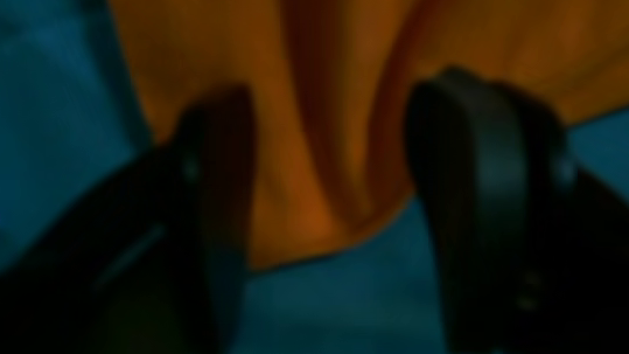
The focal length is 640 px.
The camera sees the spot at pixel x=307, y=69 at a depth of 16.6 centimetres.
The spot at pixel x=48, y=41 has a depth from the camera of 18.4 centimetres.
Looking at the spot at pixel x=361, y=351 and the spot at pixel x=424, y=42, what sits nearer the lens is the spot at pixel x=424, y=42.
The segment joining the spot at pixel x=424, y=42 and the spot at pixel x=307, y=69 has a length of 3.1 centimetres.
